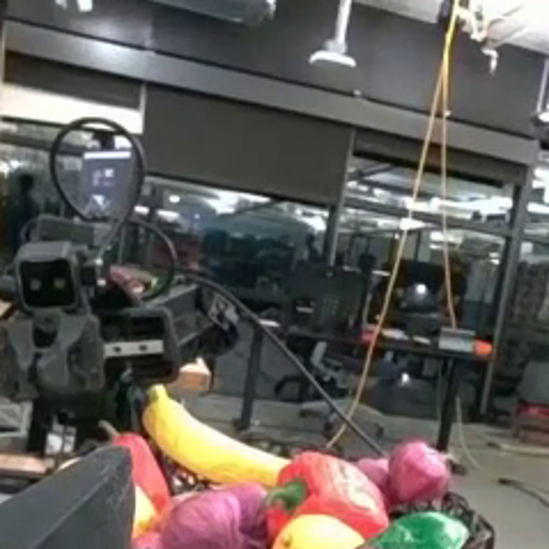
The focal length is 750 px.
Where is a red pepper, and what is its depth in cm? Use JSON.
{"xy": [327, 488], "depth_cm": 50.5}
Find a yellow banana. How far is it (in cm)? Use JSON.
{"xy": [219, 458], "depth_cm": 59.3}
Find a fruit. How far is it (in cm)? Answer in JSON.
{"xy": [318, 536], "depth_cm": 45.6}
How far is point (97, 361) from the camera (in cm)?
57.0
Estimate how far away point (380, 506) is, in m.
0.52
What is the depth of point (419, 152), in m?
4.61
